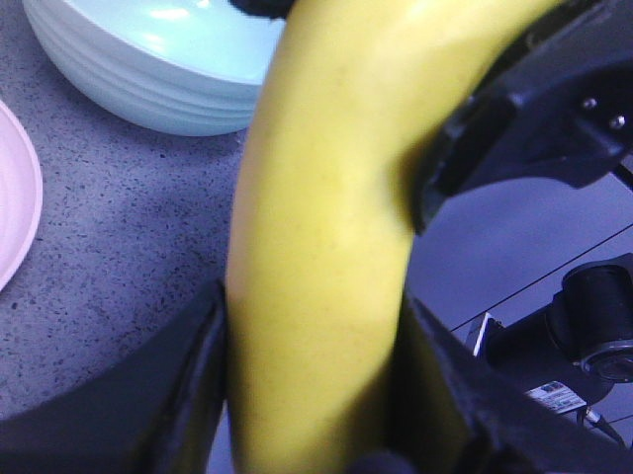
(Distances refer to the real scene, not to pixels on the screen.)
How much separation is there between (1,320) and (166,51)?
23.5cm

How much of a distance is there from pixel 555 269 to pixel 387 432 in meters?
1.011

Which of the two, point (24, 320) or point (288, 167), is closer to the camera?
point (288, 167)

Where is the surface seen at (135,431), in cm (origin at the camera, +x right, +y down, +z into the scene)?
(-2.3, 2.8, 6.3)

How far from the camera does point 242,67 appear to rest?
1.274ft

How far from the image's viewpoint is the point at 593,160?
4.34 inches

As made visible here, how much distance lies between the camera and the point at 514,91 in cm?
8.1

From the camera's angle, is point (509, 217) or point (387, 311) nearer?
point (387, 311)

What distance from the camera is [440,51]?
81mm

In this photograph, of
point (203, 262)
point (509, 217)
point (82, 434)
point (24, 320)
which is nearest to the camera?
point (82, 434)

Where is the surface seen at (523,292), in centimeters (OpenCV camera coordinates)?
(45.2, 17.0, 106.9)

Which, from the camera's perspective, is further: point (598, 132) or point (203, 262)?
point (203, 262)

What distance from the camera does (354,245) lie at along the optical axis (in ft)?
0.298

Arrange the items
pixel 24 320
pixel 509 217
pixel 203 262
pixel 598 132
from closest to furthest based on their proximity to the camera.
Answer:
pixel 598 132 → pixel 24 320 → pixel 203 262 → pixel 509 217

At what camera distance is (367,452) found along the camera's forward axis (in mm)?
106

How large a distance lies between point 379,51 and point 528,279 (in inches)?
42.33

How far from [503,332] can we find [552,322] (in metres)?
0.062

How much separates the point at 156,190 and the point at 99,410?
259 millimetres

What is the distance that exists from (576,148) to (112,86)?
9.32 inches

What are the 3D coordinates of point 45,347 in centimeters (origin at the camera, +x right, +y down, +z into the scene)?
(-12.8, 6.3, 23.1)

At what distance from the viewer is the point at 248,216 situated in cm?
9.3

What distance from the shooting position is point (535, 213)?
95.6cm

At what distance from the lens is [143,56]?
0.237 m
